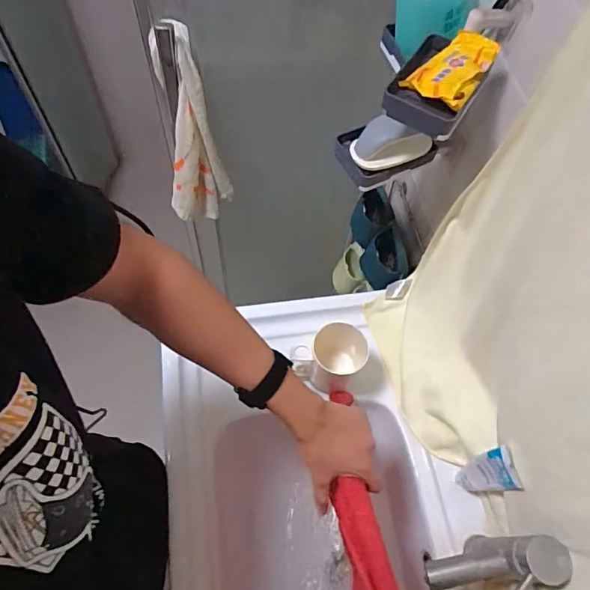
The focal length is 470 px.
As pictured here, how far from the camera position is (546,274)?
452 millimetres

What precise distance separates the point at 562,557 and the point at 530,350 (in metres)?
0.212

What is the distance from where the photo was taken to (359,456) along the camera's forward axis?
0.535m

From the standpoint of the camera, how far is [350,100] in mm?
936

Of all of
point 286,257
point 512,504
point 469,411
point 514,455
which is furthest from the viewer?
point 286,257

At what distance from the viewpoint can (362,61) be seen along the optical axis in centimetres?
85.4

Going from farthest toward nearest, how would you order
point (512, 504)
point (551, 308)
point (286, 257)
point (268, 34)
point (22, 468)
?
point (286, 257) → point (268, 34) → point (512, 504) → point (551, 308) → point (22, 468)

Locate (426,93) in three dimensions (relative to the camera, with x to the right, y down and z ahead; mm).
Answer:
(144, -220, 513)

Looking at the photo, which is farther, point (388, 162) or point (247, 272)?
point (247, 272)

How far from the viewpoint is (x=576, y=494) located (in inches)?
17.22

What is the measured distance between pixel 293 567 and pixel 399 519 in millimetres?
191

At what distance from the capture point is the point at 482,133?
667mm

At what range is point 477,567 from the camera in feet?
1.714

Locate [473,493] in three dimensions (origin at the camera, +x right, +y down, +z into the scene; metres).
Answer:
(0.253, 0.282, 0.664)

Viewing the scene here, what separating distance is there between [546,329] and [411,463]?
0.341 m

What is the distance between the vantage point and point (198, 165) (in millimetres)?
857

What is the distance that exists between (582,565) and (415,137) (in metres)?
0.504

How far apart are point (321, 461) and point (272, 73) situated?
80.2 centimetres

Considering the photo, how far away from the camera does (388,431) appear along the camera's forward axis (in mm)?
725

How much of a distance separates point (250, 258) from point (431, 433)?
2.134 feet

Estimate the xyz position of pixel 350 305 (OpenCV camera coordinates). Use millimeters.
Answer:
(93, 17, 781)

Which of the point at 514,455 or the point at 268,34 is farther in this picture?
the point at 268,34

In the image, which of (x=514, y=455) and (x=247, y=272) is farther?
(x=247, y=272)
